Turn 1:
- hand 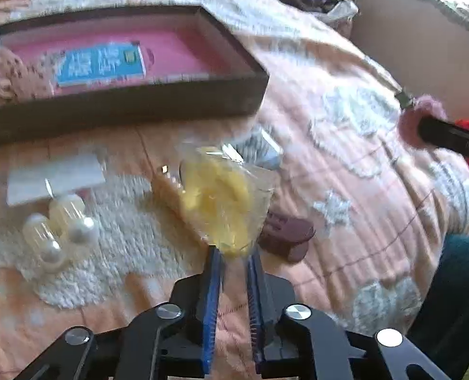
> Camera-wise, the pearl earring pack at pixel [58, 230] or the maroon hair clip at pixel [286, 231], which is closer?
the pearl earring pack
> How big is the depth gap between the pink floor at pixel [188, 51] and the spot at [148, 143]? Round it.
10 cm
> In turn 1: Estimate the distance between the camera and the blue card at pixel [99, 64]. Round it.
27 cm
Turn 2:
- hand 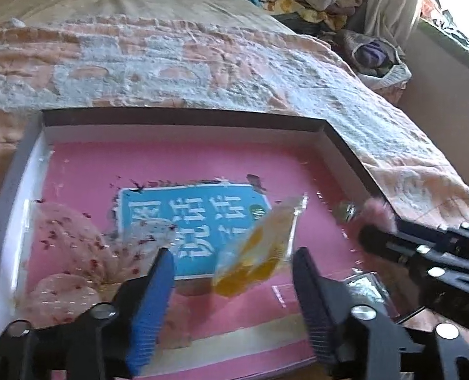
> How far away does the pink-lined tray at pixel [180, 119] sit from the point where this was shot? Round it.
27 cm
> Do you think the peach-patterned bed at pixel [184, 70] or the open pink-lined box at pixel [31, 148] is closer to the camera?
the open pink-lined box
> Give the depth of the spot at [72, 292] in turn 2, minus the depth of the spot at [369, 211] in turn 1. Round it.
-11 cm
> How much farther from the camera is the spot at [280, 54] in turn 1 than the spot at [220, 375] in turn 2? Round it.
23 cm
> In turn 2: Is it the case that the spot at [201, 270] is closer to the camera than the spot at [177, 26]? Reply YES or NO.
YES
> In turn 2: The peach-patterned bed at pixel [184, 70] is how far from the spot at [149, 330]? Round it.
39 cm
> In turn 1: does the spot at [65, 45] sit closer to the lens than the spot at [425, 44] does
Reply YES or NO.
YES
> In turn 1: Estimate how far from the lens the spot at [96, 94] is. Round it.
19 cm
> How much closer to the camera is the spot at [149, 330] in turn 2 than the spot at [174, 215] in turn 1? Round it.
11 cm
